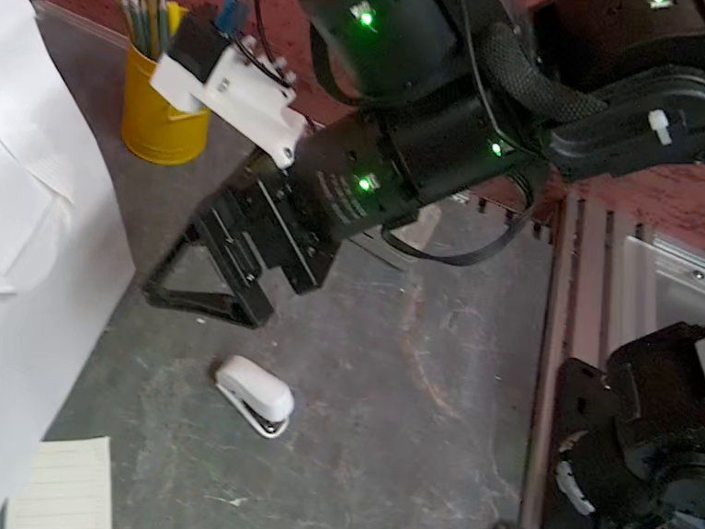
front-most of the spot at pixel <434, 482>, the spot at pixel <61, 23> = spot at pixel <434, 482>
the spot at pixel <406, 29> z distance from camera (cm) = 26
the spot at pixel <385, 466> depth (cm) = 51
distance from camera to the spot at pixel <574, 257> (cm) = 72
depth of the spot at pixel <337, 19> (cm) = 25
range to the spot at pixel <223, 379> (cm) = 48
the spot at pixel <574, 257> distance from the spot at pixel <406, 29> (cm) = 50
